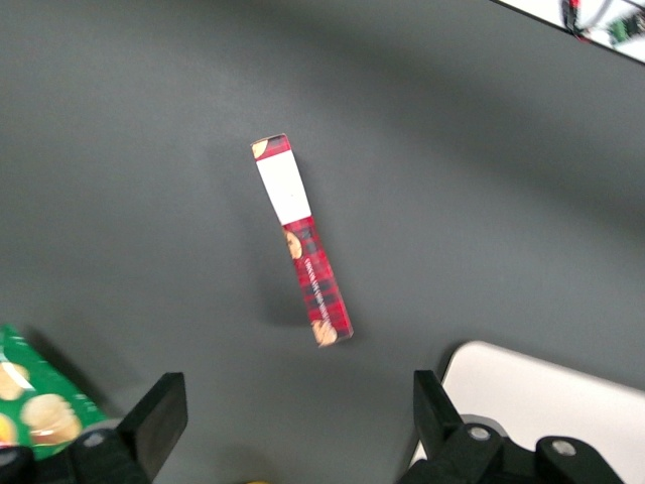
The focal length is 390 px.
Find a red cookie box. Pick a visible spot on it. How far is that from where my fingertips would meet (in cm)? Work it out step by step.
Where the fingertips would meet: at (296, 372), depth ≈ 16.3 cm
Red cookie box: at (301, 239), depth ≈ 42.5 cm
Forward = object depth − fingertip depth = 42.5 − 16.3 = 26.2 cm
Right of the fingertips ≈ -1.3 cm
Down from the fingertips ≈ -6.1 cm
Distance = √(forward² + right² + down²) = √(26.2² + (-1.3)² + (-6.1)²) = 26.9 cm
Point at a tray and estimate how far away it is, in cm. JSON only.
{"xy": [545, 393], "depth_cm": 55.7}
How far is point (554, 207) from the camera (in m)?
0.53
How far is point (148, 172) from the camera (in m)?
0.49
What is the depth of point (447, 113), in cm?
50.6
